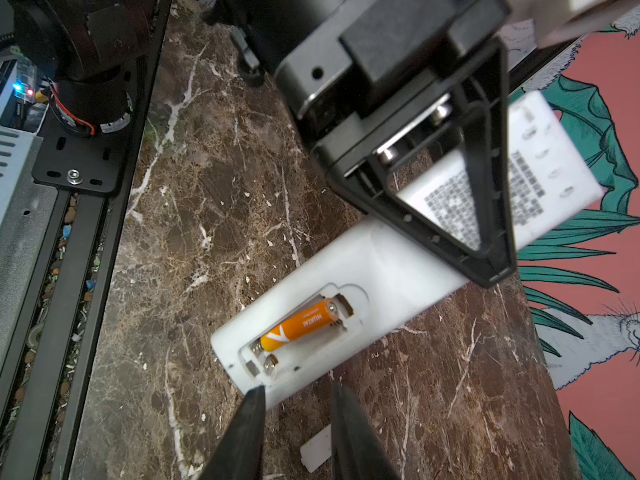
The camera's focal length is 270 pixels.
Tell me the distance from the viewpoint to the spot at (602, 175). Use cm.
54.8

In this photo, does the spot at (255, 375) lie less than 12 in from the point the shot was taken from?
yep

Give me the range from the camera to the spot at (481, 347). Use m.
0.465

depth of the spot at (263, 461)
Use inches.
10.1

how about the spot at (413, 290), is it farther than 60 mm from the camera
yep

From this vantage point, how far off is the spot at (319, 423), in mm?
297

